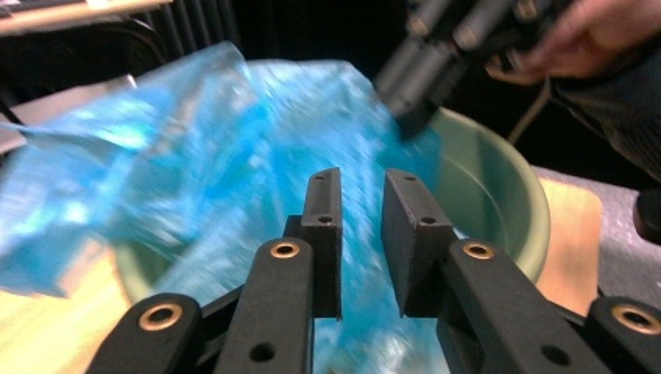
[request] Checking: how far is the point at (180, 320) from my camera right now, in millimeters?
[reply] About 54 mm.
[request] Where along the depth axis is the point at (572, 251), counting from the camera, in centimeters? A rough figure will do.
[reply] About 38 cm.
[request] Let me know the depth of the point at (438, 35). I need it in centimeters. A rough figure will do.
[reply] About 15 cm.
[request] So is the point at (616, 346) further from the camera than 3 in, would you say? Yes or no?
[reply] No.
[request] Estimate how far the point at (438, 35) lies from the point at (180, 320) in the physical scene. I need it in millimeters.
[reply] About 153 mm.
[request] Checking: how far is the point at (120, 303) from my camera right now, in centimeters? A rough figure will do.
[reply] About 36 cm.
